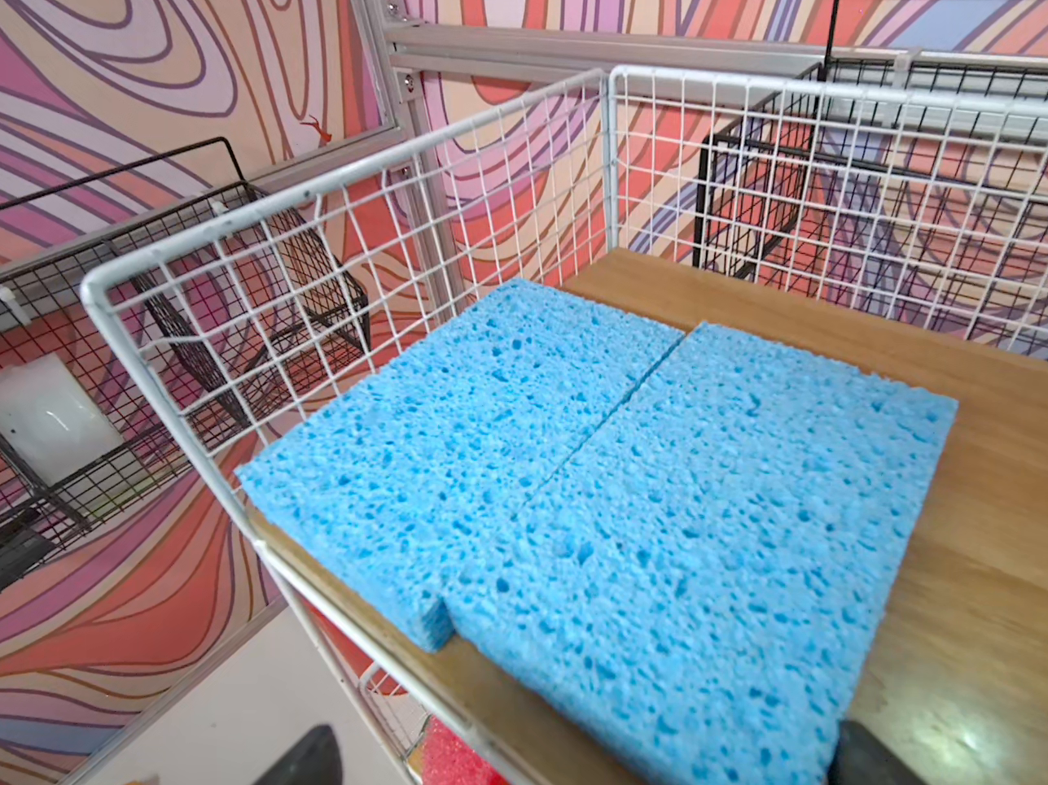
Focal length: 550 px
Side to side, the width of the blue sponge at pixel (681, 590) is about 0.075 meters.
